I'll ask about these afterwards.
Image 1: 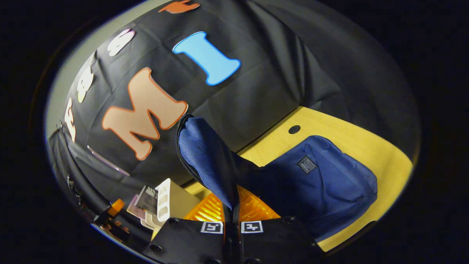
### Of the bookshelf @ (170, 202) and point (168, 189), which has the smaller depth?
The bookshelf @ (170, 202), by the look of it.

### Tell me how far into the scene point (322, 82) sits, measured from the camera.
Around 48.0 cm.

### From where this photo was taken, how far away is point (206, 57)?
Maybe 38.0 cm.

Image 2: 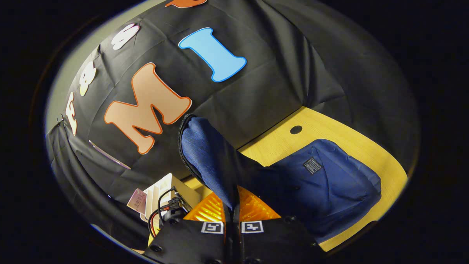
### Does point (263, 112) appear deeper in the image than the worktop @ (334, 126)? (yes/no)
yes

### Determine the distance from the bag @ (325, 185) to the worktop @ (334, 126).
About 28.2 cm apart.

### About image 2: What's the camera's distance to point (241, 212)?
Approximately 8.2 cm.

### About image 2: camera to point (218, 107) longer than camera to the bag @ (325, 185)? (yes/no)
yes

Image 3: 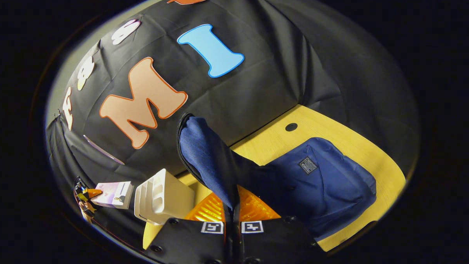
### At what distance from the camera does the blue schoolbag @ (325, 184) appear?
About 19.5 cm from the camera.

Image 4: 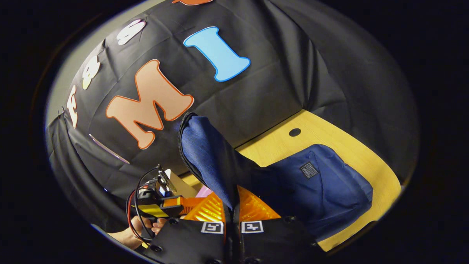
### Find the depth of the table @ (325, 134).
Somewhere near 37.7 cm.

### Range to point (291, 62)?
44.1 cm from the camera.

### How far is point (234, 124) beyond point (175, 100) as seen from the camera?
Around 11.2 cm, I think.

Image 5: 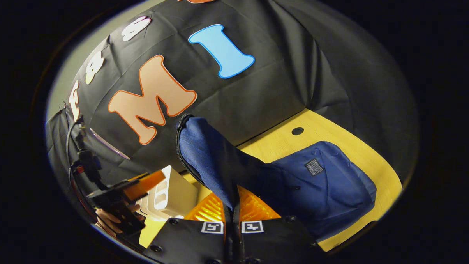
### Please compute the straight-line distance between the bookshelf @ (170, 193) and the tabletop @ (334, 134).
Around 63.1 cm, point to point.

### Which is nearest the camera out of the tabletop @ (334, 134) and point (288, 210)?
Should be point (288, 210).

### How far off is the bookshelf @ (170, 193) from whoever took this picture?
34.3 cm, roughly.

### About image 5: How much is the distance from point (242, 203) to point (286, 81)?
Close to 55.3 cm.

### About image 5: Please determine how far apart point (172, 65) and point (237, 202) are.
That's roughly 50.3 cm.

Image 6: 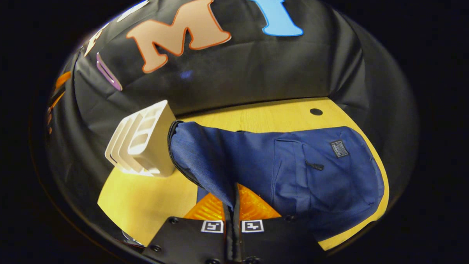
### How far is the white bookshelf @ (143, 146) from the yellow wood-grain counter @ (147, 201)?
That's roughly 19.6 cm.

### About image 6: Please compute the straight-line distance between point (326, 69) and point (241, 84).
Best guess: 40.1 cm.

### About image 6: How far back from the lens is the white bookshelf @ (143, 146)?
24.8 cm.

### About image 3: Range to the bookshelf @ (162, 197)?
Roughly 31.6 cm.

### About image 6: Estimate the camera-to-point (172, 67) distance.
37.7 cm from the camera.

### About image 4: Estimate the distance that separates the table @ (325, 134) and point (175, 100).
roughly 59.4 cm

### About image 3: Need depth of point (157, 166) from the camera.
55.6 cm from the camera.

